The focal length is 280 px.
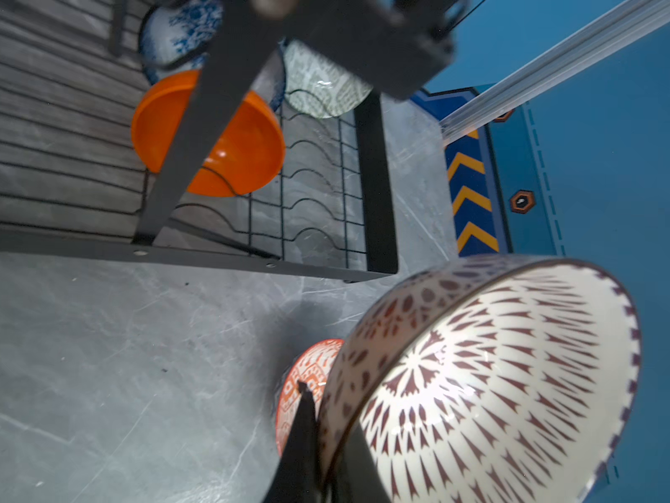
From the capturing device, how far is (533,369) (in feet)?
0.391

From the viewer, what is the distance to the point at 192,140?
91mm

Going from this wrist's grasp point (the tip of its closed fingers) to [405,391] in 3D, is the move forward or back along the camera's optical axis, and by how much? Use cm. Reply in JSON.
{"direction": "forward", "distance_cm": 3.3}

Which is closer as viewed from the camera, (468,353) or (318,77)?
(468,353)

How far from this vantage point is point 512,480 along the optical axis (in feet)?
0.388

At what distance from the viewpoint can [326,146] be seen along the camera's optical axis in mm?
371

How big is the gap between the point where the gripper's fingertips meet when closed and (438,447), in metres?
0.067

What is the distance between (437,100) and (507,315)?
640 millimetres

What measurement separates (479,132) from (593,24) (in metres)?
0.224

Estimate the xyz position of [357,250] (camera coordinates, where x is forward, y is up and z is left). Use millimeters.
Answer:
(368, 2, -29)

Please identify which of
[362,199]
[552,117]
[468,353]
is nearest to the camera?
[468,353]

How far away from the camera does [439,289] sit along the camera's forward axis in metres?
0.068

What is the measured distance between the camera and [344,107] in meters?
0.384

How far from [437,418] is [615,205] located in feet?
1.760

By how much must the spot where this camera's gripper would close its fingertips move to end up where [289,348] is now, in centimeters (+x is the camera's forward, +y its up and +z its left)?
(20.8, -4.8, 4.5)

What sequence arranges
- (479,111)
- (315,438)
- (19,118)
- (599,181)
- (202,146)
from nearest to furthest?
(315,438)
(202,146)
(19,118)
(599,181)
(479,111)

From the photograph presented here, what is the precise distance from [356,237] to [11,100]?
0.331m

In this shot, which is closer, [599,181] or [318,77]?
[318,77]

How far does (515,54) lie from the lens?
536 mm

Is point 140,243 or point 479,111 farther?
point 479,111

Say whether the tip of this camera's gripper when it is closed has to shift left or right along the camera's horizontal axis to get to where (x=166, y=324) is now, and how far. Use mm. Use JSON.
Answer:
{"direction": "left", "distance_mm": 140}

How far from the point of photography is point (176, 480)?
0.221m

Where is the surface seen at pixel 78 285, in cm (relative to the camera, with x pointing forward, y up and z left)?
(20.6, -2.4, 19.3)

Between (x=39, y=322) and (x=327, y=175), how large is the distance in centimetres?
29.4

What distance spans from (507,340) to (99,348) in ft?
0.872

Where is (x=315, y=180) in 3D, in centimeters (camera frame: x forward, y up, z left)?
(34.9, 8.3, 2.5)

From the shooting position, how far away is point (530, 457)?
11.9cm
